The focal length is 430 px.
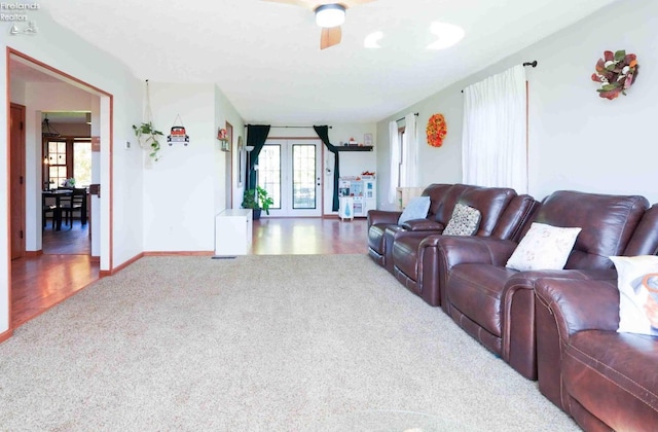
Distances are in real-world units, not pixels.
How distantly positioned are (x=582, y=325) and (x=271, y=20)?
3.03 metres

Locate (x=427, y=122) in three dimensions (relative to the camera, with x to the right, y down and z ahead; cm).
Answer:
(154, -146, 670)

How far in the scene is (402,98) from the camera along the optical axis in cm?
691

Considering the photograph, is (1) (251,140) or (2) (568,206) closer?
(2) (568,206)

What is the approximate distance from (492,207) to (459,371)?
1918 millimetres

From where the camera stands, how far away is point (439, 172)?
628 cm

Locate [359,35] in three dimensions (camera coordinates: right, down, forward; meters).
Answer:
(0.27, -1.61, 3.80)

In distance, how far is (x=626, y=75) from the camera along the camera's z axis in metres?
2.93

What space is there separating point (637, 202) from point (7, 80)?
4.08 metres

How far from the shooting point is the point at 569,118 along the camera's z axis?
3.59 m

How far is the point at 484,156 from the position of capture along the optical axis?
4.82 meters

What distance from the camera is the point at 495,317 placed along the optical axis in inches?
96.2

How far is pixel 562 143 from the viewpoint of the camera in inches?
144

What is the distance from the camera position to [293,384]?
85.7 inches

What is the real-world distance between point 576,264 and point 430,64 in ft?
9.64

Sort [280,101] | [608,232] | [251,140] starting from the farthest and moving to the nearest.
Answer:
[251,140] → [280,101] → [608,232]

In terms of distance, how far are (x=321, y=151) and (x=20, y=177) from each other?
6744mm

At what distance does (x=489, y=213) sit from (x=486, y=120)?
1.43 meters

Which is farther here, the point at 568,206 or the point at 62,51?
the point at 62,51

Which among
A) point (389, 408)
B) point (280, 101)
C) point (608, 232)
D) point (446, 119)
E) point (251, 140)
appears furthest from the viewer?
point (251, 140)

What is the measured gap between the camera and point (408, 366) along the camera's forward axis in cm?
240

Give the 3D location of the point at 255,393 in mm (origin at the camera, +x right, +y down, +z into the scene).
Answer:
(-359, 867, 2084)
